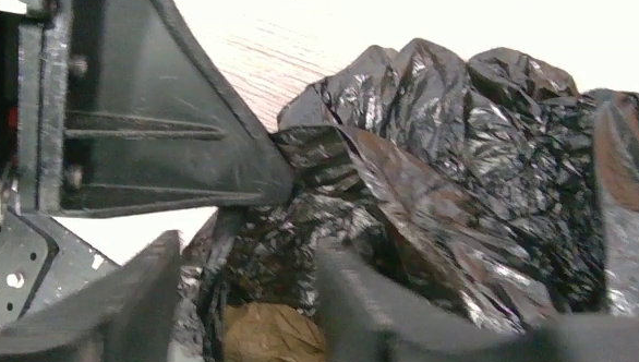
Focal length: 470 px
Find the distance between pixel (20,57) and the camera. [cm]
I'd estimate 9.9 centimetres.
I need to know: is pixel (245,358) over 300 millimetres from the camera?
No
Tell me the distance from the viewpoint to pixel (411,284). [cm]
13.1 centimetres or so.
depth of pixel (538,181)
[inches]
It's about 6.2 inches away.
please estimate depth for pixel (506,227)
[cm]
I'd say 15.1 centimetres.
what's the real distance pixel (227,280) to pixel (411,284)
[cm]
Somewhere around 5.9 centimetres.
